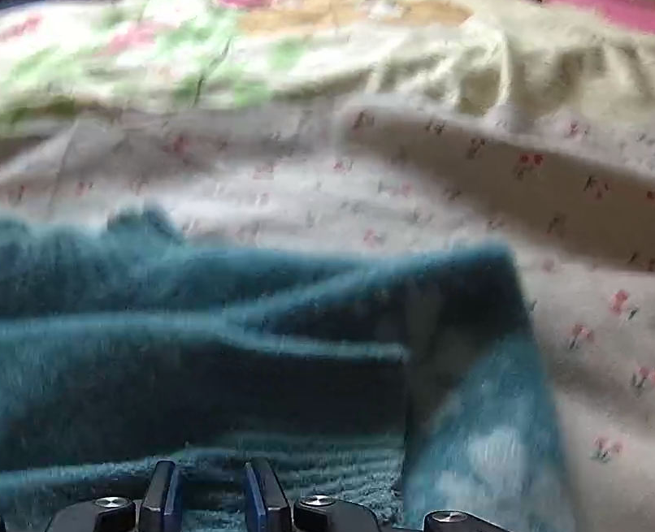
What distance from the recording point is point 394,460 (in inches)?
6.45

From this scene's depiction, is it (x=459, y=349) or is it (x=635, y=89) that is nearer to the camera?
(x=459, y=349)

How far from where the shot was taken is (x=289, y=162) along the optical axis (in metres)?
0.366

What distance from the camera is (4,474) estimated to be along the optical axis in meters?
0.145

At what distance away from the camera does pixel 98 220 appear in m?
0.320

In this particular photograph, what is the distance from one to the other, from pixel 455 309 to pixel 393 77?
0.954 ft

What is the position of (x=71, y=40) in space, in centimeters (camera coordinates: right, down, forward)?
(-31.6, -30.3, 70.0)

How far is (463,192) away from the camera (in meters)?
0.330

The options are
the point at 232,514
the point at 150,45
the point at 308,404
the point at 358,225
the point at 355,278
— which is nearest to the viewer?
the point at 232,514

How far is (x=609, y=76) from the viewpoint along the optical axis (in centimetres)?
46.9

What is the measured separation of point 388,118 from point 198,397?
251 millimetres

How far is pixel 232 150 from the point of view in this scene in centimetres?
37.3

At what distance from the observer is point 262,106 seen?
40.8cm

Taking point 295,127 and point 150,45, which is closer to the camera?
point 295,127

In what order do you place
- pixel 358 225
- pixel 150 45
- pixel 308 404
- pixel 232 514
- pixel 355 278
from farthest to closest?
1. pixel 150 45
2. pixel 358 225
3. pixel 355 278
4. pixel 308 404
5. pixel 232 514

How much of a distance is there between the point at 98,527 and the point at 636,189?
11.54 inches

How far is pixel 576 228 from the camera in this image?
296 mm

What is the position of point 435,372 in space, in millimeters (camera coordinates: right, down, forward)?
(35, 33, 190)

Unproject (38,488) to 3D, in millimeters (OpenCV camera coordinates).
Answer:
(-75, 58, 138)

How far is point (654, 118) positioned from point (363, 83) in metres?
0.227

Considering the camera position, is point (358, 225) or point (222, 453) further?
point (358, 225)

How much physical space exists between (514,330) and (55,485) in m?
0.155

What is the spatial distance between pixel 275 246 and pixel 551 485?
0.172 m
